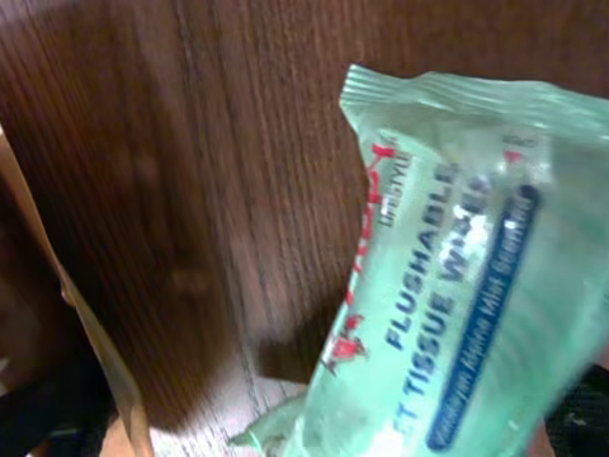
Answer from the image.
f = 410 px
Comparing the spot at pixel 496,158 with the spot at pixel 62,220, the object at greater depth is the spot at pixel 62,220.
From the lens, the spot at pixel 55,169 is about 11.1cm away.
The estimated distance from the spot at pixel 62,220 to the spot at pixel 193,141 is 4.2cm.
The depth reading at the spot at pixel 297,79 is 10.2cm.
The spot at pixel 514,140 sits 6.5cm from the camera.
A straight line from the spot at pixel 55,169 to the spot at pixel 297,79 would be 6.6cm long.
